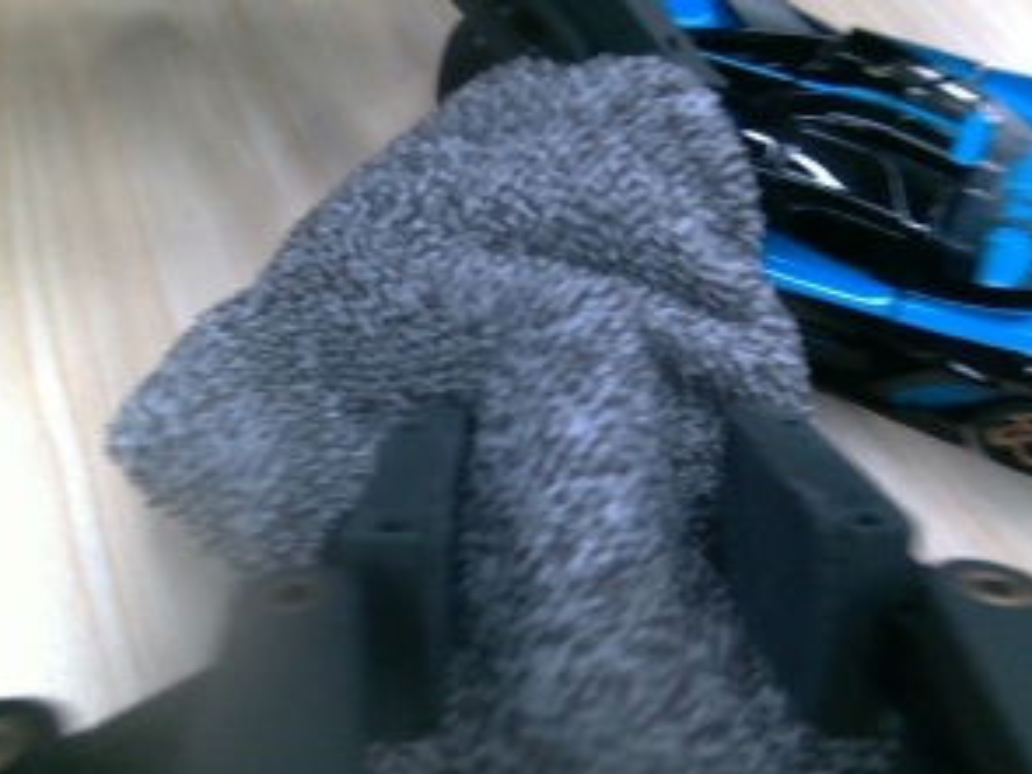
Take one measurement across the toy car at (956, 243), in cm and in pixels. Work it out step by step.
Physical span ≈ 6.6 cm
Edges: (911, 421), (1001, 72)
Span in pixels = sqrt((1001 - 911)^2 + (421 - 72)^2) = 360 px
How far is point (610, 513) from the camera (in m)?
0.08
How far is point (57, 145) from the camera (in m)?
0.18
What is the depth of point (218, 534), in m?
0.09
